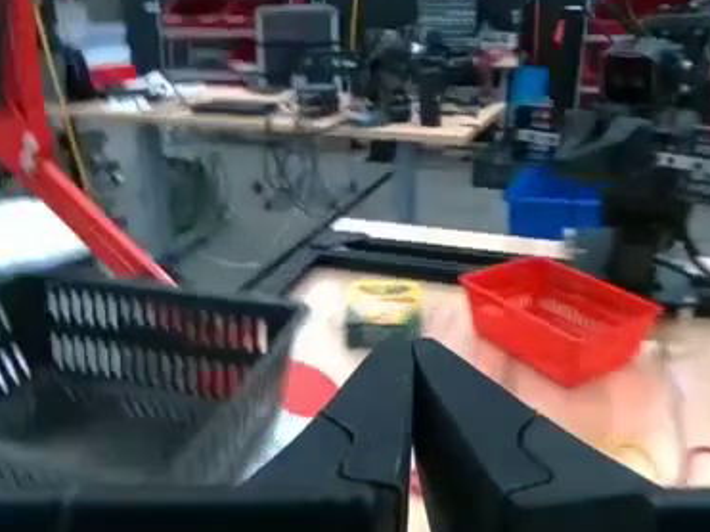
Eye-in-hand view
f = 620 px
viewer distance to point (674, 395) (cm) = 52
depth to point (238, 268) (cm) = 283
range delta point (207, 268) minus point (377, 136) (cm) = 90
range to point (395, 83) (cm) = 218
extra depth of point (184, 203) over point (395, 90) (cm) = 96
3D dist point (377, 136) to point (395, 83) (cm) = 34
